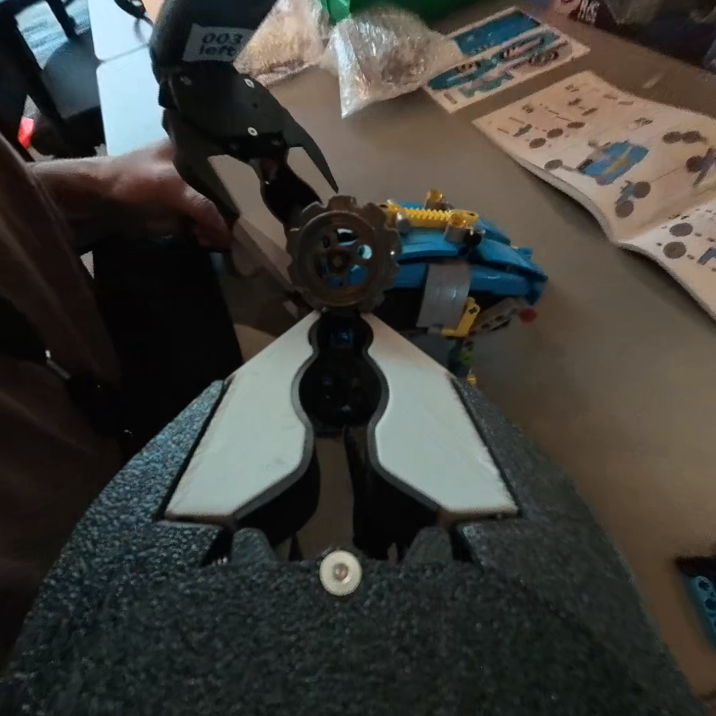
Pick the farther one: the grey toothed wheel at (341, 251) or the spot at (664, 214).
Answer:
The spot at (664, 214)
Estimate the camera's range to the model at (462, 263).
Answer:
173 mm
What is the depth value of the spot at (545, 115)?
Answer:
337 mm
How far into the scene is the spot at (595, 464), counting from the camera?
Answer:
215 mm
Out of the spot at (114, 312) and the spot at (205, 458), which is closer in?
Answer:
The spot at (205, 458)
